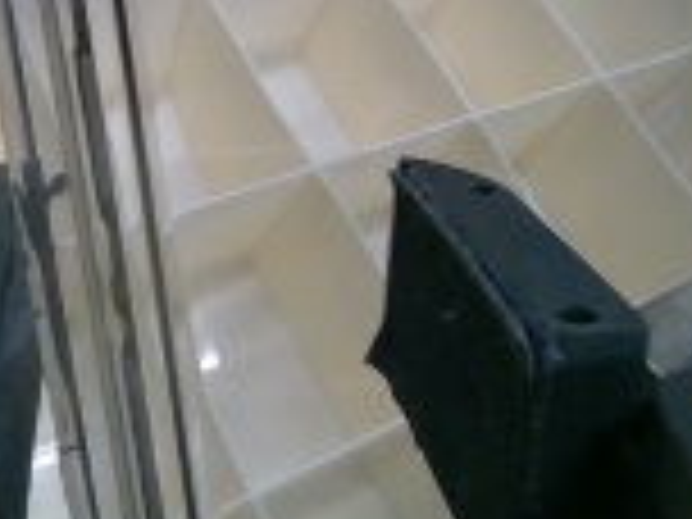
camera depth of the surface at 585,439: 0.080 metres
camera proximity the surface at 270,302 vs the surface at 475,475: the surface at 475,475
camera depth of the surface at 425,493: 0.266 metres
distance from camera to the surface at 653,252: 0.324 metres
the surface at 607,102 camera range: 0.319 metres
depth to the surface at 279,302: 0.280 metres
